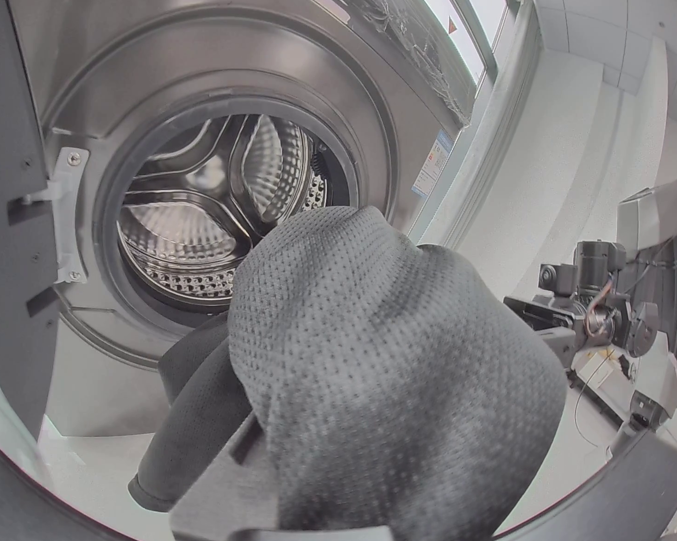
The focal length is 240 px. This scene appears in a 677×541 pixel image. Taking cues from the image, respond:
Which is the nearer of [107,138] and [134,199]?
[107,138]

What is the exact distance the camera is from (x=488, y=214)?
6.944 feet

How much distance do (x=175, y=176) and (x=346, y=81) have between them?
37.3 cm

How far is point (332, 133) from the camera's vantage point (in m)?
0.232

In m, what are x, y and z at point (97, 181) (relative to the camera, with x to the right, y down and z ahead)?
(-0.191, -0.069, 0.126)

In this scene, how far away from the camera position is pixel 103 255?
0.521ft

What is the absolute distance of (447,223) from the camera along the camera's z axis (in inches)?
71.57

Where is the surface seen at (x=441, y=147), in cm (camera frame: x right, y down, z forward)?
(17.4, -19.8, 35.4)

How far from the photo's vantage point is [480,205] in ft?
6.948

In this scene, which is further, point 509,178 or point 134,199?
point 509,178

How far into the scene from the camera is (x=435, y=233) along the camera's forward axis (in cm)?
187.9

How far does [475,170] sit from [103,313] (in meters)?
2.135

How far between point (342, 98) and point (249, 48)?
0.358 feet

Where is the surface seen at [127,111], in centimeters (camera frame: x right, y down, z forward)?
(-15.7, -11.9, 11.5)

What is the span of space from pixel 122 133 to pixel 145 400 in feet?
1.278

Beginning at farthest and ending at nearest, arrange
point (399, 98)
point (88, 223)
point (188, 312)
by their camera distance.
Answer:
point (188, 312) > point (399, 98) > point (88, 223)

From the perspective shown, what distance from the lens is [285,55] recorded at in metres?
0.158

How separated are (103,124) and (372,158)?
0.290 metres

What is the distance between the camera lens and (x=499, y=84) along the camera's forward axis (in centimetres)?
135.7

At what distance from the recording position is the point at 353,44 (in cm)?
17.6

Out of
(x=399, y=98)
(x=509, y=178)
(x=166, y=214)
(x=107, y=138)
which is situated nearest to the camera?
(x=107, y=138)

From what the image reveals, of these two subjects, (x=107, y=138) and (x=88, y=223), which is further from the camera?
(x=88, y=223)

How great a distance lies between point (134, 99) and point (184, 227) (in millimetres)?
395
